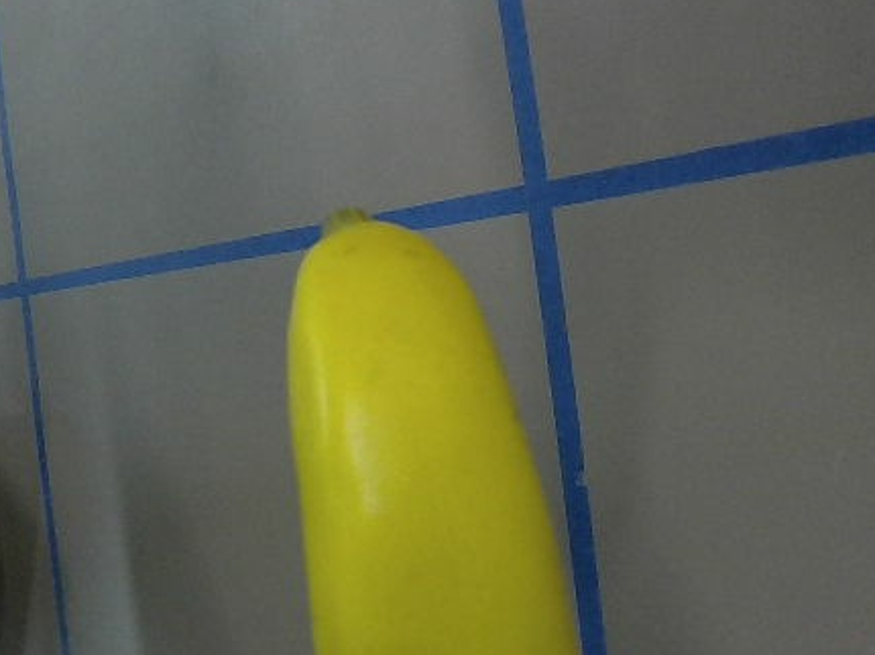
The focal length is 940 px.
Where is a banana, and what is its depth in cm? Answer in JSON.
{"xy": [448, 653], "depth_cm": 12.7}
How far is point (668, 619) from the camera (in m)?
0.320
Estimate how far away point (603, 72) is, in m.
0.321
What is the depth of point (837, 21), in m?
0.270
